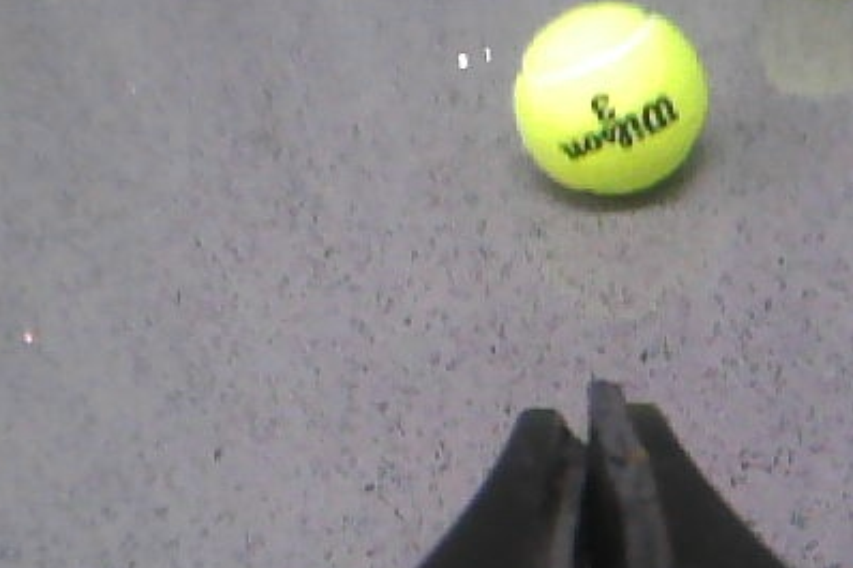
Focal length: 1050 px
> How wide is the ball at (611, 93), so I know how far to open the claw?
6.5 cm.
